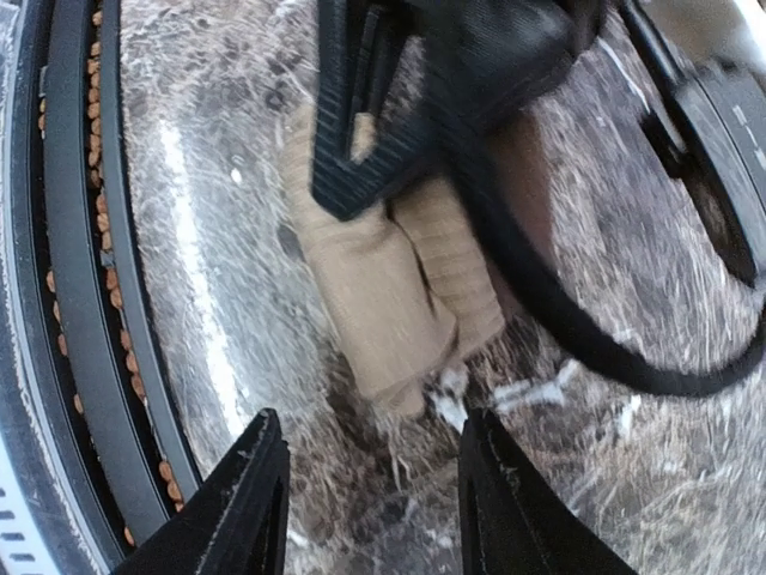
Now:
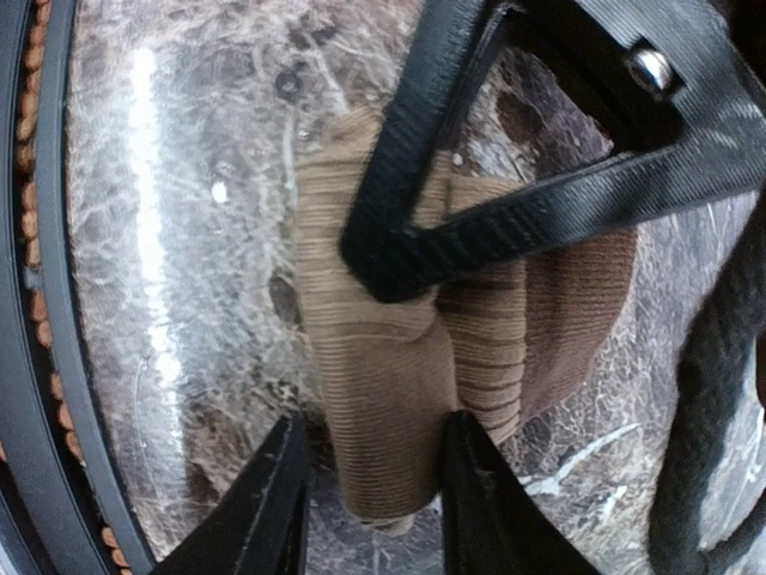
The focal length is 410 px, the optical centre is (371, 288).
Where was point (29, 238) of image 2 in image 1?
[102, 232]
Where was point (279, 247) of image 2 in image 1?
[280, 204]
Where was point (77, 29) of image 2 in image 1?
[123, 85]
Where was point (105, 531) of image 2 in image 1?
[162, 465]
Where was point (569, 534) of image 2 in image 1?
[588, 449]
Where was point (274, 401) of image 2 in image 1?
[289, 319]
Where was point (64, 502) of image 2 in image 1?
[127, 434]
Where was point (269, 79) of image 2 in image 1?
[260, 98]
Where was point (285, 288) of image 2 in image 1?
[289, 233]
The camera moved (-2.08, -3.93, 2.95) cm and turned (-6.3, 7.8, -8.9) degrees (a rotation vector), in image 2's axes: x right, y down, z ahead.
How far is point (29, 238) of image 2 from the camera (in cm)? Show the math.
Match in image 1: (102, 232)
Lens distortion: too large to triangulate
Depth by eye ≈ 8.6 cm
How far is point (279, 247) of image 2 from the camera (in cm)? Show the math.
Match in image 1: (280, 204)
Lens distortion: small
With the camera's turn undone = (280, 204) rotated by (6.3, -7.8, 8.9) degrees = (234, 133)
Disparity in y = 133 - 247 = -114 px
Pixels from centre = 133 - 288 = -155 px
Depth = (focal length * move down - pixels from centre * move ahead) / disparity = (410 * (-3.93) - (-155) * 2.95) / (-114) = (-1611.3 - (-457.25)) / (-114) = -1154.05 / (-114) = 10.1 cm
